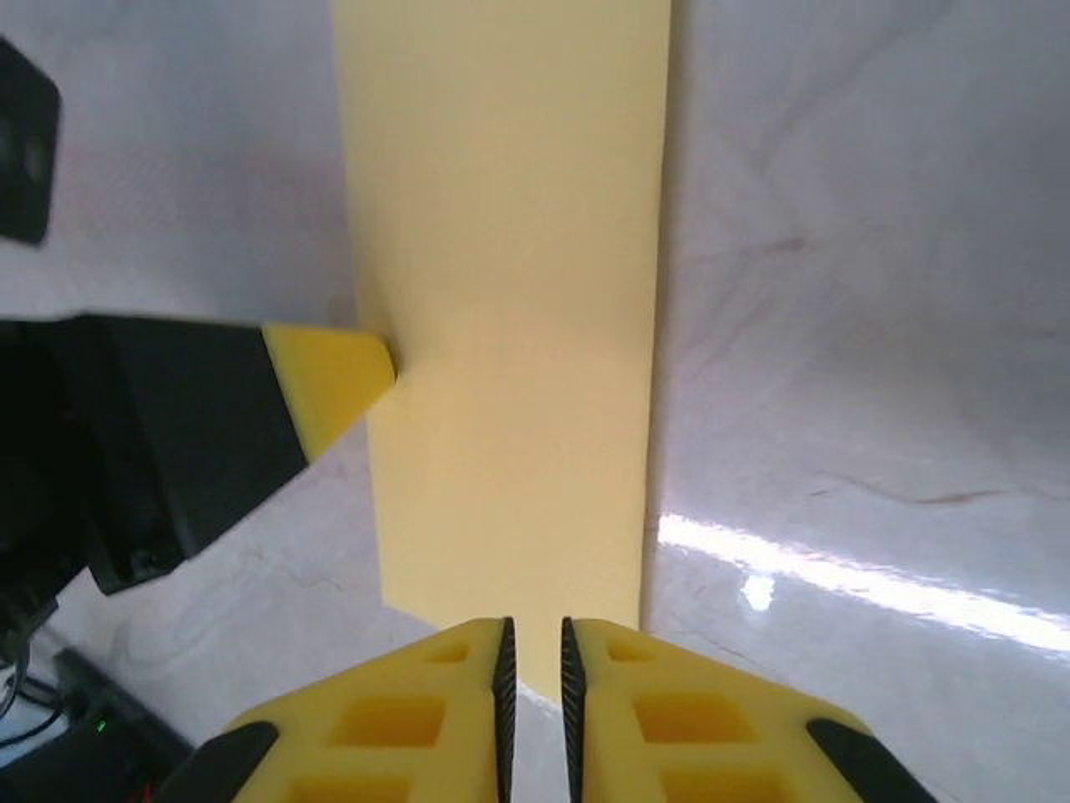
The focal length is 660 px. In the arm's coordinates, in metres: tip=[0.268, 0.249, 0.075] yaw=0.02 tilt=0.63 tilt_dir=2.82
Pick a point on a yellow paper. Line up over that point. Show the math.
Yellow paper: at (504, 124)
Going straight down, the gripper lands at: (709, 495)
Gap right in the image ≈ -0.052 m
Gap up in the image ≈ 0.082 m
Image right, in the arm's axes = (cos(yaw), sin(yaw)) = (cos(0.02), sin(0.02)) = (1.000, 0.020)
Image up, in the arm's axes = (-sin(yaw), cos(yaw)) = (-0.020, 1.000)
Move = gap right × image right + gap up × image up = -0.052 × (1.000, 0.020) + 0.082 × (-0.020, 1.000) = (-0.054, 0.081) m
New position = tip + move = (0.268, 0.249) + (-0.054, 0.081) = (0.214, 0.330) m
Distance to move = √((-0.054)² + 0.081²) = 0.097 m
Already lined up (within 0.02 m)? 0.097 ≥ 0.02, so no
